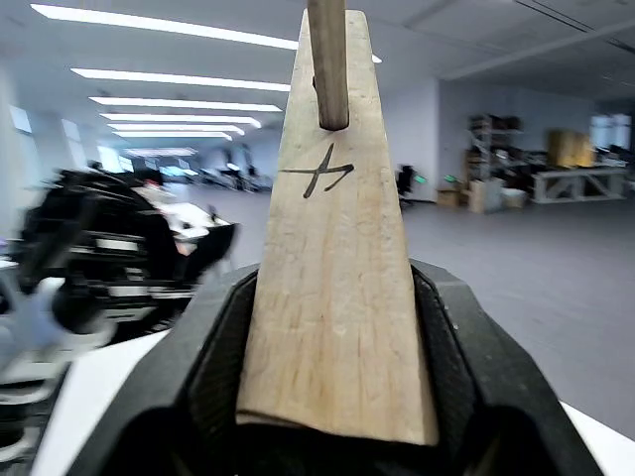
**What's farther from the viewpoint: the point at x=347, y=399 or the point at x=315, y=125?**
the point at x=315, y=125

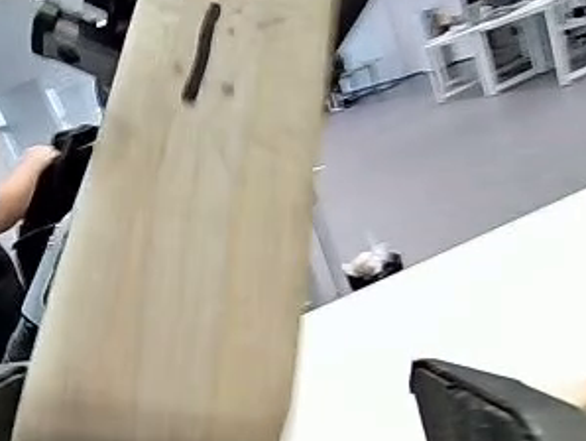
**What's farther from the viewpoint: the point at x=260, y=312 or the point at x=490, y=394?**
the point at x=260, y=312

